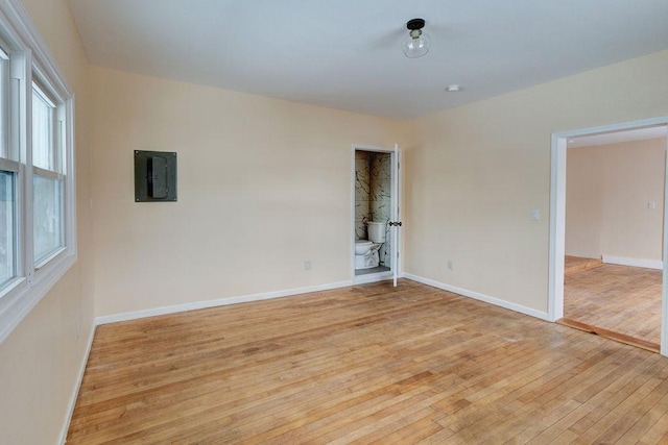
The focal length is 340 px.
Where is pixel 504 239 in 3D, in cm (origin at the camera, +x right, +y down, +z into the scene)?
(202, 20, 405)

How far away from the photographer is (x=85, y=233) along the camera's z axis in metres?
2.82

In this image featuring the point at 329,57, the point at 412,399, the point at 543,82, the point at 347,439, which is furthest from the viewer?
the point at 543,82

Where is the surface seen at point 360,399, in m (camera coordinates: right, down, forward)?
(0.17, 1.13, 2.19)

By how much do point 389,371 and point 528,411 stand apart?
0.90 metres

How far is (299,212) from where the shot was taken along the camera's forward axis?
4.54m

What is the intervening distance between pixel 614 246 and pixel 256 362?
24.1 ft

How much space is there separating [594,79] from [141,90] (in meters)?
4.44

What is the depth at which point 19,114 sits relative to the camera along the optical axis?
135 centimetres

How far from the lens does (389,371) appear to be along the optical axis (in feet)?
8.33

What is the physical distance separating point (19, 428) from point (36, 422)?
0.23 metres

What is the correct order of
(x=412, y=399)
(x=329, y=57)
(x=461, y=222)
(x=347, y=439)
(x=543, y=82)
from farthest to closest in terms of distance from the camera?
(x=461, y=222)
(x=543, y=82)
(x=329, y=57)
(x=412, y=399)
(x=347, y=439)

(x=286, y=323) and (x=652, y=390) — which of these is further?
(x=286, y=323)

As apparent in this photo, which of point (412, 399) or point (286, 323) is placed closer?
point (412, 399)

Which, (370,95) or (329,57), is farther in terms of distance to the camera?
(370,95)

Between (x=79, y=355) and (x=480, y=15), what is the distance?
363 cm

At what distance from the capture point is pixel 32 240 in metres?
1.40

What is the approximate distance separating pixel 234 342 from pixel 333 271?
2.05m

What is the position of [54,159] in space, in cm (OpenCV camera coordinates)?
(-174, -39, 214)

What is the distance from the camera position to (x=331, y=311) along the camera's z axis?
154 inches

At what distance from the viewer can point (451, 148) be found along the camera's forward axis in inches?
184

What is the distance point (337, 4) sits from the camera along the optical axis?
7.27 feet

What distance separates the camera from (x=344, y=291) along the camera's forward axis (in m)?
4.74
